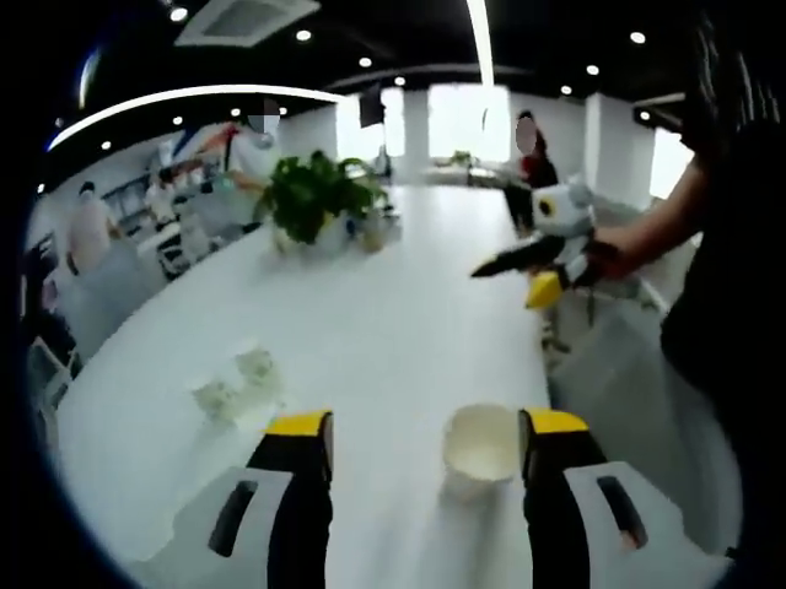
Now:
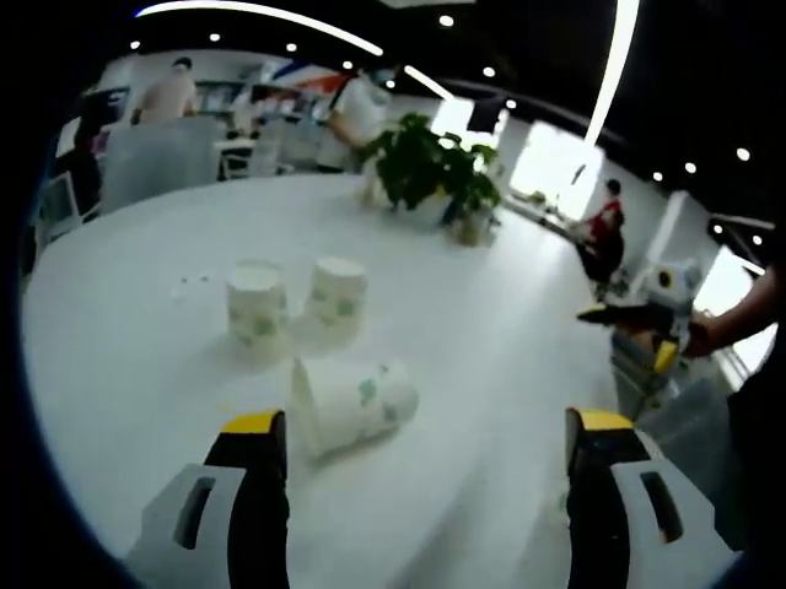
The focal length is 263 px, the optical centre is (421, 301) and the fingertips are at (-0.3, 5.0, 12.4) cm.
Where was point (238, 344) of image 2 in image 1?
[211, 422]
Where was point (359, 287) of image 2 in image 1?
[262, 354]
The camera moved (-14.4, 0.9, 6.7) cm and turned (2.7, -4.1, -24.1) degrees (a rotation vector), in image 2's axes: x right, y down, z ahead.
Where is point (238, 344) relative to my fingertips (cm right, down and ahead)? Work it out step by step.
Match in image 1: (211, 422)
Lens distortion: too large to triangulate
Estimated depth ≈ 19.4 cm
Right of the camera ≈ -16.6 cm
Down from the camera ≈ 3.9 cm
From the fingertips = (right, down, depth) − fingertips = (-16.6, 3.9, 19.4) − (-0.3, 5.0, 12.4) = (-16.3, -1.1, 7.0) cm
Between the fingers? no
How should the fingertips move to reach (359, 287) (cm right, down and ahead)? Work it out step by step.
Match in image 1: (262, 354)
Lens distortion: too large to triangulate
Estimated depth ≈ 24.6 cm
Right of the camera = (x − centre x) × depth ÷ focal length = (359 − 421) × 24.6 ÷ 263 = -5.8 cm
Down from the camera = (y − centre y) × depth ÷ focal length = (287 − 301) × 24.6 ÷ 263 = -1.3 cm
From the fingertips = (right, down, depth) − fingertips = (-5.8, -1.3, 24.6) − (-0.3, 5.0, 12.4) = (-5.5, -6.3, 12.2) cm
Between the fingers? no
